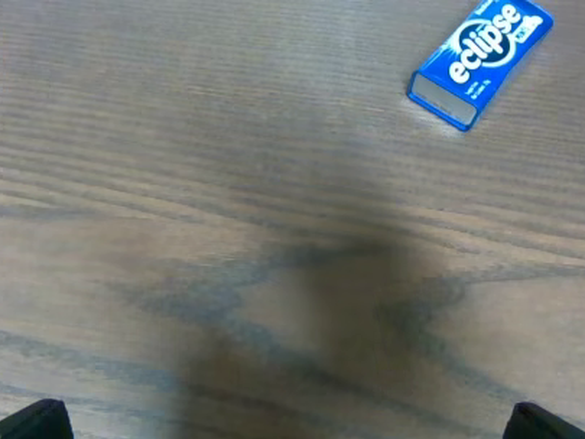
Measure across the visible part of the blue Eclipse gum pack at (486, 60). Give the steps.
True size ~ 3.4 cm
Endpoints: (453, 34), (506, 77)
Size in pixels = sqrt((506 - 453)**2 + (77 - 34)**2) = 68 px
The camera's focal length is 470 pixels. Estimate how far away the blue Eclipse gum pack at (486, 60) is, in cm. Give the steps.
Distance from the camera = focal length * true size / size in pixels = 470 * 3.4 / 68 = 23.5 cm
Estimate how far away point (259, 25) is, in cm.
26.8
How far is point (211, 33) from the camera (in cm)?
26.6
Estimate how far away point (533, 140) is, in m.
0.239
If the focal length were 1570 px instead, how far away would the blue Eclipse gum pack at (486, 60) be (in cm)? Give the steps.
Distance from the camera = focal length * true size / size in pixels = 1570 * 3.4 / 68 = 78.5 cm
